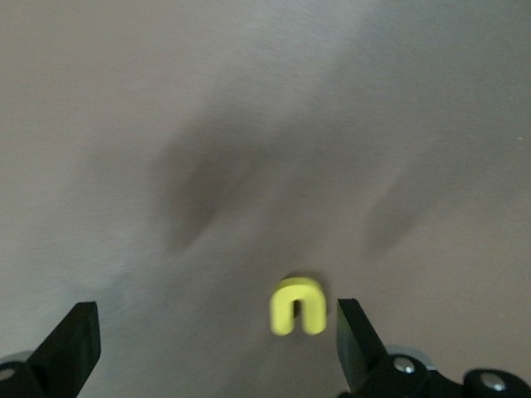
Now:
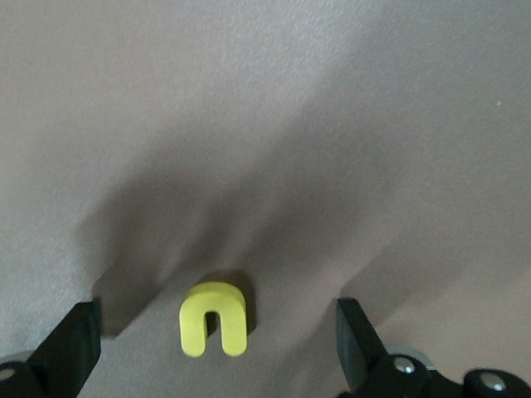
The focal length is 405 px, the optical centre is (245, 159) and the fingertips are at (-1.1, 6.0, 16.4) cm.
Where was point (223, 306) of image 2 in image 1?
[306, 296]
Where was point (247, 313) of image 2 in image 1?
[325, 301]
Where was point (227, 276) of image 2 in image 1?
[308, 273]
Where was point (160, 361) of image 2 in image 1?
[254, 339]
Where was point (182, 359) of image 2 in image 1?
[271, 338]
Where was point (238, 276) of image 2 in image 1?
[316, 274]
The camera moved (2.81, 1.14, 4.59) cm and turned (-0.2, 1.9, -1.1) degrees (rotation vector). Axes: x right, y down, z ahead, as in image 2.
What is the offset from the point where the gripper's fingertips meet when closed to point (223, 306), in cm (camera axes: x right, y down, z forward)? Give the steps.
Match in image 1: (306, 296)
Lens distortion: small
With the camera's turn undone = (306, 296) rotated by (0.2, -1.9, 1.1) degrees = (290, 295)
Disparity in x = 290 - 223 = 67 px
Pixels from centre = 290 - 245 = 45 px
Depth = (focal length * move right - pixels from centre * move ahead) / disparity = (405 * 2.81 - 45 * 4.59) / 67 = (1138.05 - 206.55) / 67 = 931.5 / 67 = 13.9 cm
Right of the camera = (x - centre x) * depth / focal length = (223 - 245) * 13.9 / 405 = -0.8 cm
Down from the camera = (y - centre y) * depth / focal length = (306 - 159) * 13.9 / 405 = 5.0 cm
Offset = (right, down, depth) - fingertips = (-0.8, 5.0, 13.9) - (-1.1, 6.0, 16.4) = (0.3, -1.0, -2.5) cm
Between the fingers? maybe
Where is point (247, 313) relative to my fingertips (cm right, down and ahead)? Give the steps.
Match in image 1: (325, 301)
Lens distortion: small
With the camera's turn undone = (325, 301) rotated by (0.2, -1.9, 1.1) degrees = (308, 300)
Disparity in x = 308 - 247 = 61 px
Pixels from centre = 308 - 245 = 63 px
Depth = (focal length * move right - pixels from centre * move ahead) / disparity = (405 * 2.81 - 63 * 4.59) / 61 = (1138.05 - 289.17) / 61 = 848.88 / 61 = 13.9 cm
Right of the camera = (x - centre x) * depth / focal length = (247 - 245) * 13.9 / 405 = 0.1 cm
Down from the camera = (y - centre y) * depth / focal length = (313 - 159) * 13.9 / 405 = 5.3 cm
Offset = (right, down, depth) - fingertips = (0.1, 5.3, 13.9) - (-1.1, 6.0, 16.4) = (1.2, -0.7, -2.5) cm
Between the fingers? yes
